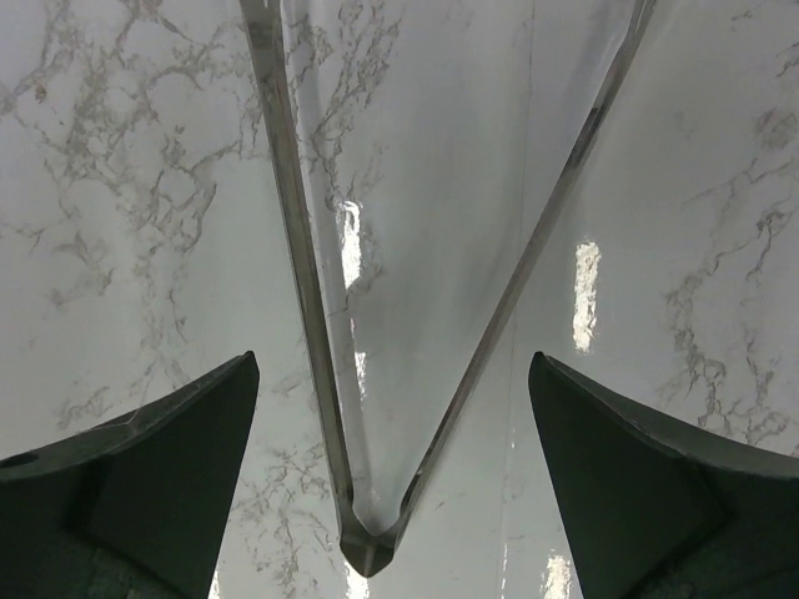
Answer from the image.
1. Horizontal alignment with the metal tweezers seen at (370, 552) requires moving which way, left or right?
left
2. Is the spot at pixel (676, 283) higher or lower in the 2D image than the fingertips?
higher
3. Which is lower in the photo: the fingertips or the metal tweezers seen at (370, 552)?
the metal tweezers seen at (370, 552)
